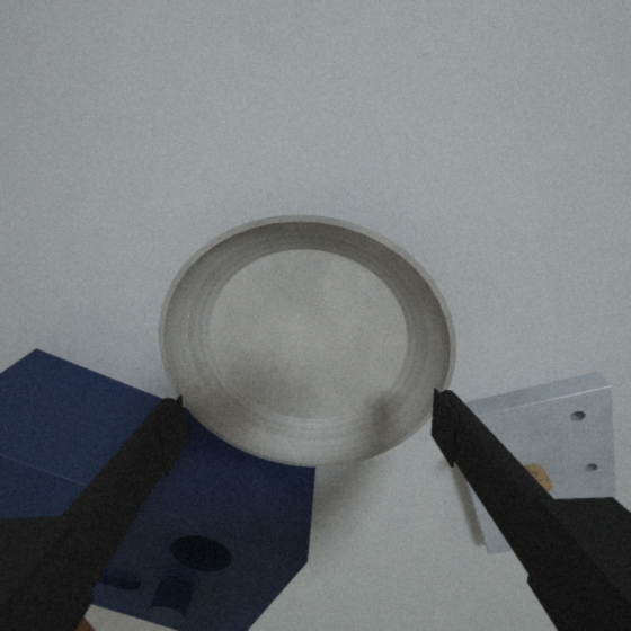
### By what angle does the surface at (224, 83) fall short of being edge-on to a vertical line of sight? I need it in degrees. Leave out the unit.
90

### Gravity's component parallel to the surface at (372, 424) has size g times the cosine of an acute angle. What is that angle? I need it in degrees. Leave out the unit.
47

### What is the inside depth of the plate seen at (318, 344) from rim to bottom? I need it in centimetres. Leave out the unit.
2.0

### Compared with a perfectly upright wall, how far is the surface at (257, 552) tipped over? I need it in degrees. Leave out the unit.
89

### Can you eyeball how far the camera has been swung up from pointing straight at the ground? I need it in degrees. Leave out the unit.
27

